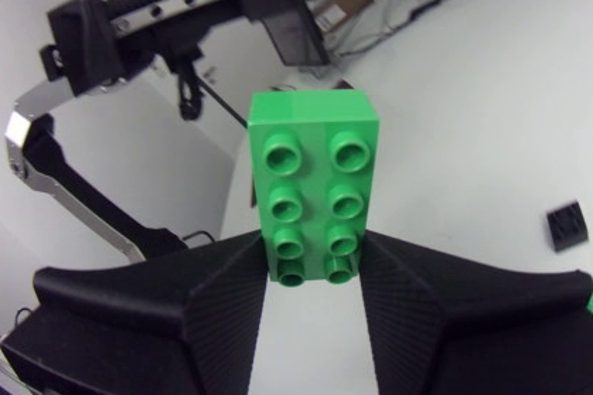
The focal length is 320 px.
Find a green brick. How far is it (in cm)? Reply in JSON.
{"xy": [313, 126], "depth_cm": 7.4}
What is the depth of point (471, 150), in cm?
35.8
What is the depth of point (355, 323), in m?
0.303
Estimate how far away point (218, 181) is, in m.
2.551
